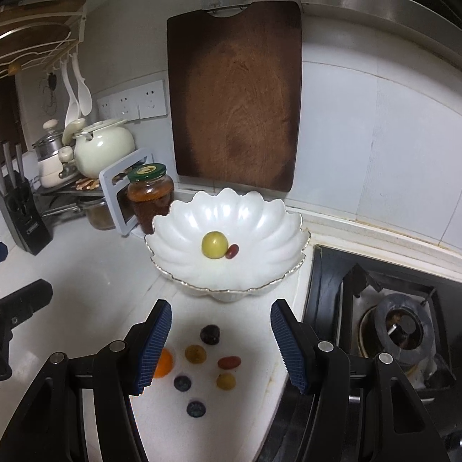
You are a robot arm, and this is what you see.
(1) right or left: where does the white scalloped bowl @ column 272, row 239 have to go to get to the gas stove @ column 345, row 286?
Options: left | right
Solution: right
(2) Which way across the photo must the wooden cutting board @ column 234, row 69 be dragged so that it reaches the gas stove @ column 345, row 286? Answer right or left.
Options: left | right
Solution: right
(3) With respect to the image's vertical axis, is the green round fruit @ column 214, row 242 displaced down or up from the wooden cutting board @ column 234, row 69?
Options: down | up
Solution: down
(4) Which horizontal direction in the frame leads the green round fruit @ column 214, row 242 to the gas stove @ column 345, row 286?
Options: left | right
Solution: right
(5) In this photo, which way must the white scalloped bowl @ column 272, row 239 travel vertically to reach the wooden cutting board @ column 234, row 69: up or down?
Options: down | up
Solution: up
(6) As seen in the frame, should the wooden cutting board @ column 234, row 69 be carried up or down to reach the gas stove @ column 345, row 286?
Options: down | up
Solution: down
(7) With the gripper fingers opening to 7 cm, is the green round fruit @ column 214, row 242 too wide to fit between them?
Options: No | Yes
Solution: No
